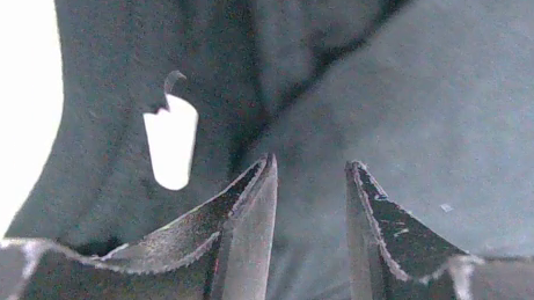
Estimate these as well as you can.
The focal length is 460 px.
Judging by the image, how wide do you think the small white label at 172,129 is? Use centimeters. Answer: It's about 1.3 centimeters across.
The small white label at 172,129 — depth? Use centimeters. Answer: Its depth is about 12.7 centimeters.
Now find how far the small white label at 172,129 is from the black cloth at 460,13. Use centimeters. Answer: roughly 9.0 centimeters
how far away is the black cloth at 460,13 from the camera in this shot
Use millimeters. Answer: That's 133 millimeters.
